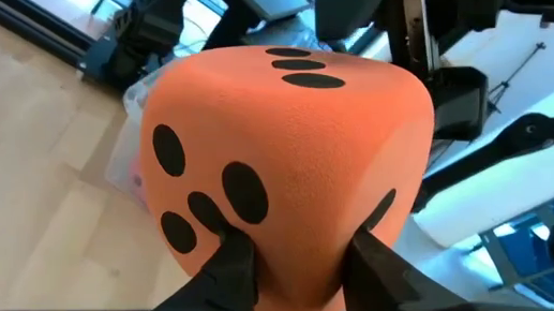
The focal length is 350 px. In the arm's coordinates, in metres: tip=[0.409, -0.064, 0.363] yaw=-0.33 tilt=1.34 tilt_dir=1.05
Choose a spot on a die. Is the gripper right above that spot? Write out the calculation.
Die: at (283, 167)
Going straight down, the gripper lands at: (286, 242)
Gap right in the image ≈ -0.021 m
Gap up in the image ≈ -0.003 m
Image right, in the arm's axes = (cos(yaw), sin(yaw)) = (cos(-0.33), sin(-0.33)) = (0.946, -0.324)
Image up, in the arm's axes = (-sin(yaw), cos(yaw)) = (0.324, 0.946)
Move = gap right × image right + gap up × image up = -0.021 × (0.946, -0.324) + (-0.003) × (0.324, 0.946) = (-0.021, 0.004) m
Target = tip + move = (0.409, -0.064) + (-0.021, 0.004) = (0.388, -0.060) m
Length of the move = √((-0.021)² + 0.004²) = 0.021 m
Lined up (within 0.02 m)? 0.021 ≥ 0.02, so no
